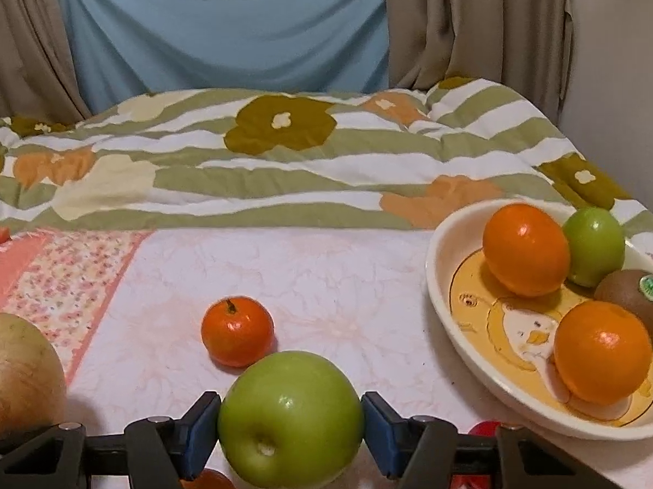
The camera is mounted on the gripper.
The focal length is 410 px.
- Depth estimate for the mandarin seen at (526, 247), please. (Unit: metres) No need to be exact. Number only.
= 0.21
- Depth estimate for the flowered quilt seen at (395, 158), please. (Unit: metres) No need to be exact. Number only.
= 0.72
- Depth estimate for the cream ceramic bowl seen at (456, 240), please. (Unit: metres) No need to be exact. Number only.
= 0.25
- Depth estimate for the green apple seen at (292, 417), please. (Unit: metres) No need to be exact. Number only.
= 0.11
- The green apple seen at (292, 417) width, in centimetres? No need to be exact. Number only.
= 5
